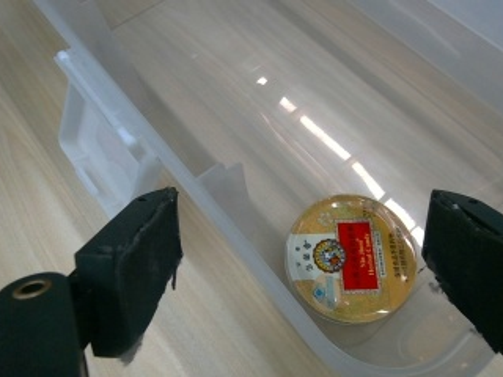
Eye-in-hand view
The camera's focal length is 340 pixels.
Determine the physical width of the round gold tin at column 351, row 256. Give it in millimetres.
67mm
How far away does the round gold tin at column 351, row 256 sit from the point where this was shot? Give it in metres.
About 0.18m from the camera.
